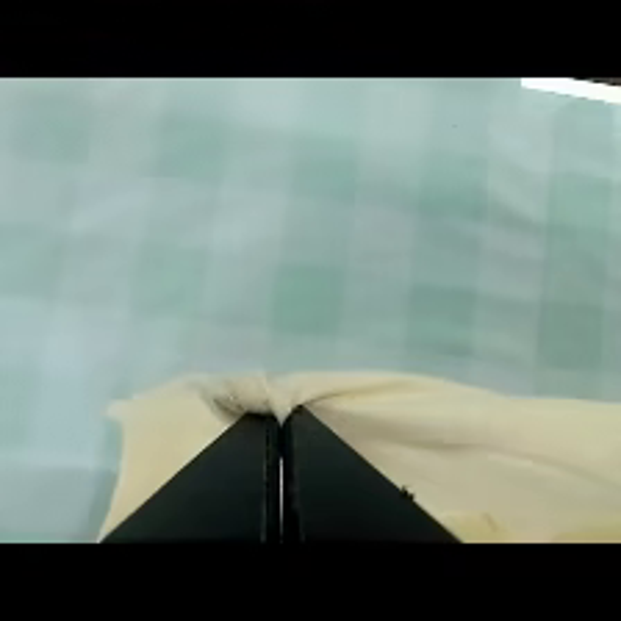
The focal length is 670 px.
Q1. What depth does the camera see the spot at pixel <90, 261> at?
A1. 35.8 centimeters

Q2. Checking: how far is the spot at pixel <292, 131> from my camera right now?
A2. 37.8 centimeters

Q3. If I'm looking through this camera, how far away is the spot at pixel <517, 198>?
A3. 38.3 centimeters

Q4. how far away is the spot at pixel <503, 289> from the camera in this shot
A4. 37.5 centimeters

